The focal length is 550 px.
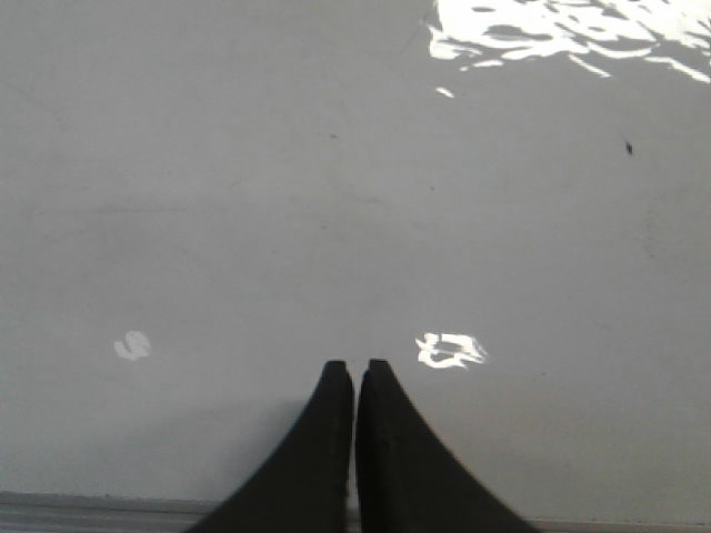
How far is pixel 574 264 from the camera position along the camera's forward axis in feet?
0.508

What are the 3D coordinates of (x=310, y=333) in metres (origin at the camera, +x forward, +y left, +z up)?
(0.152, 0.013, -0.025)

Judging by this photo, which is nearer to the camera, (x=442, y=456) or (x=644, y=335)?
(x=442, y=456)

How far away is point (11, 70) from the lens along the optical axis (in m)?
0.150

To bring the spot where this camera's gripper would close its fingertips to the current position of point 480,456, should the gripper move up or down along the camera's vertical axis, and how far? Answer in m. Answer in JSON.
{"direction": "down", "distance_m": 0.022}

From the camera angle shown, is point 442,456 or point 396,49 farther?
point 396,49

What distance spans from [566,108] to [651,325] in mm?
65

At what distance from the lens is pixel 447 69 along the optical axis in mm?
157

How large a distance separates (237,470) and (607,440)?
97 millimetres

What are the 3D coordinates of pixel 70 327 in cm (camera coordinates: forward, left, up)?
(15.0, 7.8, -2.3)

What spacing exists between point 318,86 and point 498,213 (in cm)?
6.4

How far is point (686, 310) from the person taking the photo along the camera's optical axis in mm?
150

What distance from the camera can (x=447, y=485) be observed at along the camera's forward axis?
2.81 inches

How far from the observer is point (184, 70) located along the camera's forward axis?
15.5 centimetres

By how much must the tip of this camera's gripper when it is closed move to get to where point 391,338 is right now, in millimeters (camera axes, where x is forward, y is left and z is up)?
(38, -10, 7)

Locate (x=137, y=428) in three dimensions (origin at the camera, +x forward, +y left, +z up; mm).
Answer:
(146, 58, -49)

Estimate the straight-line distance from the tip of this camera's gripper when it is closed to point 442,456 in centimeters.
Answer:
4.0

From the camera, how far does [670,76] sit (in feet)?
0.513

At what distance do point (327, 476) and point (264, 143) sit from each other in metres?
0.107

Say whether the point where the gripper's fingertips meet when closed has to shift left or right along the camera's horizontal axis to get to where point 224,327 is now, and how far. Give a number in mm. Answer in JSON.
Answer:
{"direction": "left", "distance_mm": 36}

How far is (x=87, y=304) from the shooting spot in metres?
0.152

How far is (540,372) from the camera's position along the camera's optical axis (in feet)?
0.486

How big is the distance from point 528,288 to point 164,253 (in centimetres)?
10.3
